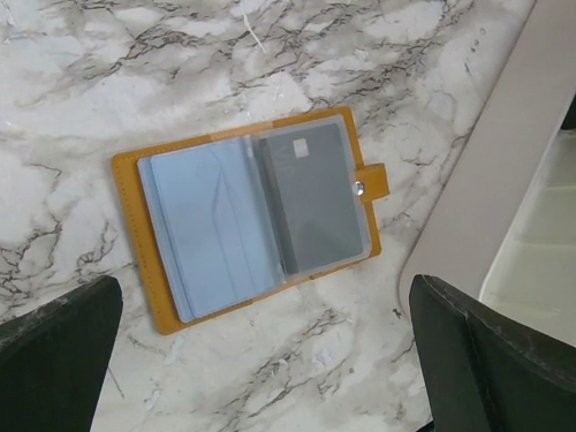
Query: Estimate, in the real 3D scene, the distance from the spot at pixel [316, 334] to the spot at pixel [181, 421]. [millimetres] Roughly is fine. Leave out the unit.
Result: 99
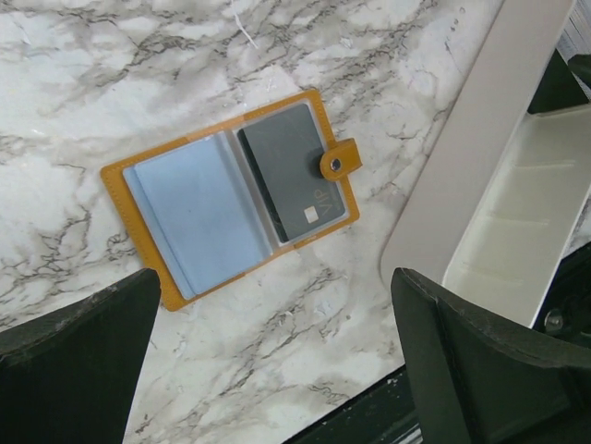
Query: Estimate, in the real 3D scene, the distance from the spot at pixel [396, 203] to the spot at pixel [589, 310]. [millimetres] Roughly is fine. Leave out the unit.
Result: 290
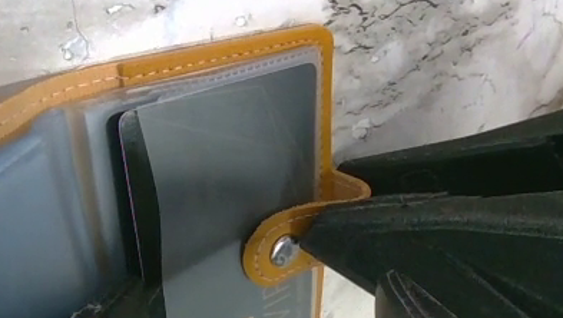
Query: Estimate, in the real 3D scene, the distance from the spot at pixel [358, 244] to the spot at pixel [0, 257]. [millimetres] Roughly is fine. Leave out the unit.
Result: 82
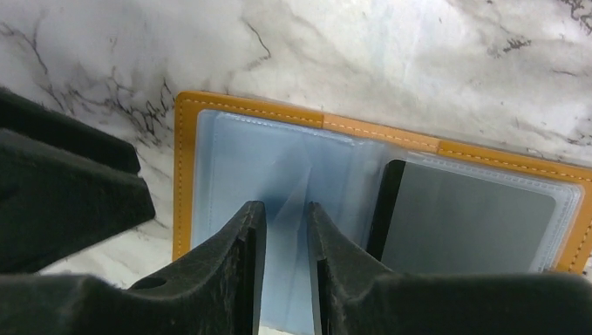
Query: Estimate, in the real 3D scene, the distance from the spot at pixel [499, 7] to the spot at pixel [394, 203]. [millimetres] Roughly is fine. Leave out the unit.
Result: 75
